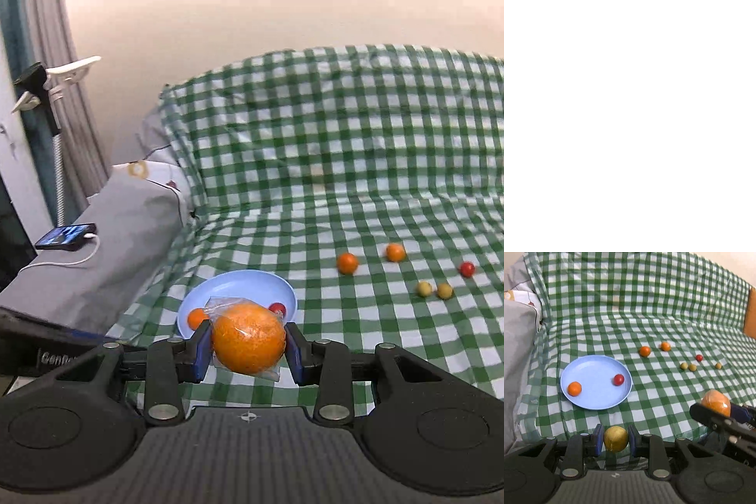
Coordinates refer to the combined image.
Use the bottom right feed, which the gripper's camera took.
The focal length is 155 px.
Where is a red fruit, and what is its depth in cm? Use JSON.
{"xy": [618, 379], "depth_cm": 42.5}
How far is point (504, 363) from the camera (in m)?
0.296
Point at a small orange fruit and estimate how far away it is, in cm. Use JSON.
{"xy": [574, 388], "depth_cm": 38.3}
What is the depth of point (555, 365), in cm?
43.5
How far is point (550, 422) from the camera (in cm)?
34.3
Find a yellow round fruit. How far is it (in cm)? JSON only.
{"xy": [615, 439], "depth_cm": 12.4}
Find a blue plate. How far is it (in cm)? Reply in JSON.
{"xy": [598, 401], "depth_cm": 39.5}
